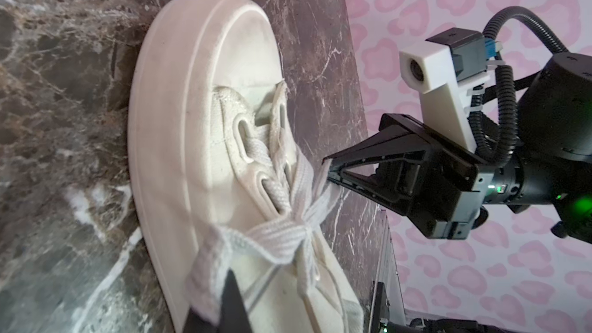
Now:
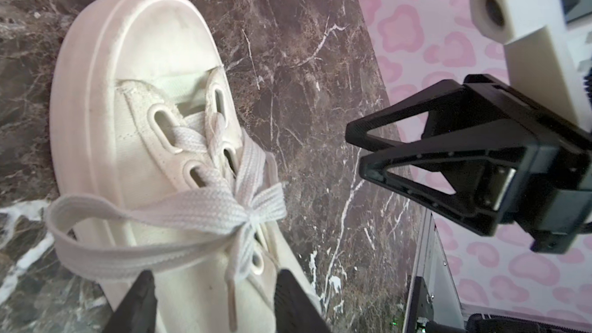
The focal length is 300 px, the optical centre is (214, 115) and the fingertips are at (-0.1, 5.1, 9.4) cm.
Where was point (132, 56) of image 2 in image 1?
[229, 63]
